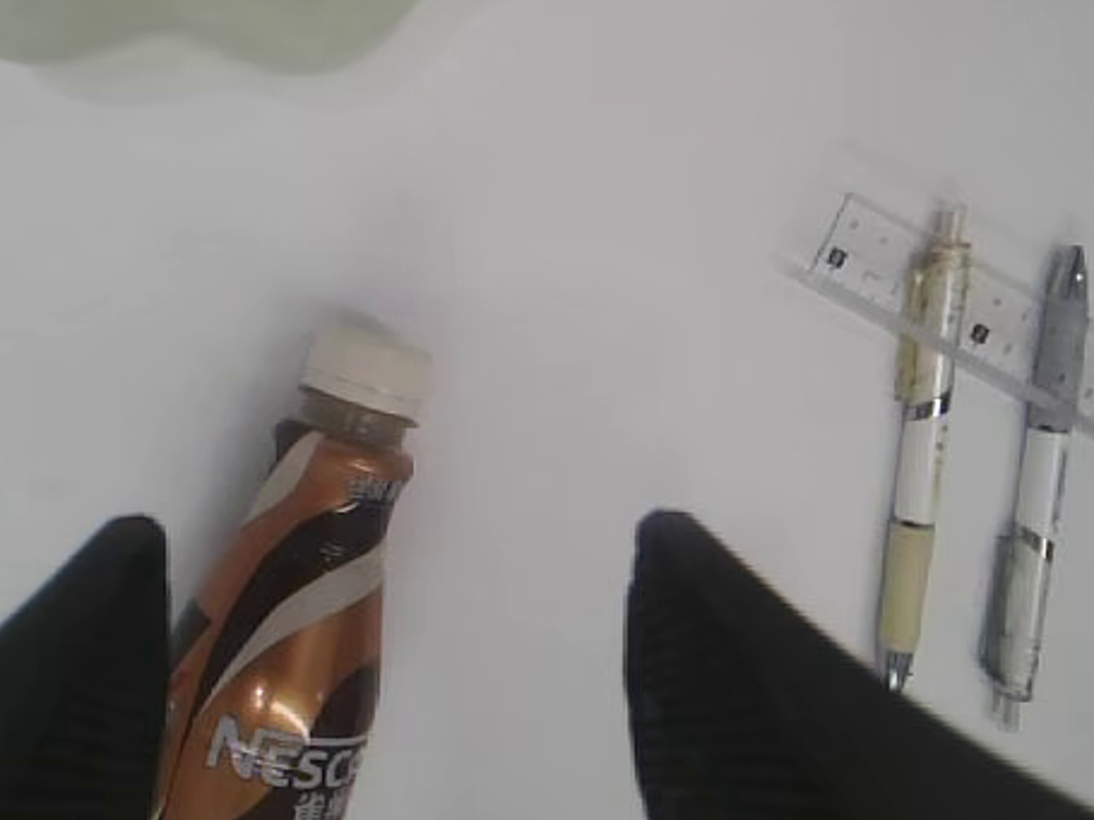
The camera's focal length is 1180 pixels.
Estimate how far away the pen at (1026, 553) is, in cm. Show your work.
Physical span ~ 14.8 cm
Edges: (1001, 720), (1073, 248)
Apparent span = sqrt((1073 - 1001)**2 + (720 - 248)**2) = 477 px
Depth = focal length * physical span / apparent span = 1180 * 14.8 / 477 = 36.6 cm
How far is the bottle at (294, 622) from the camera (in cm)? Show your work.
Physical span ~ 4.9 cm
Edges: (188, 605), (380, 636)
Apparent span = sqrt((380 - 188)**2 + (636 - 605)**2) = 194 px
Depth = focal length * physical span / apparent span = 1180 * 4.9 / 194 = 29.8 cm
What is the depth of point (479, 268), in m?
0.337
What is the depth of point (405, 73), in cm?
33.0
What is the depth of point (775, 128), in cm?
34.6
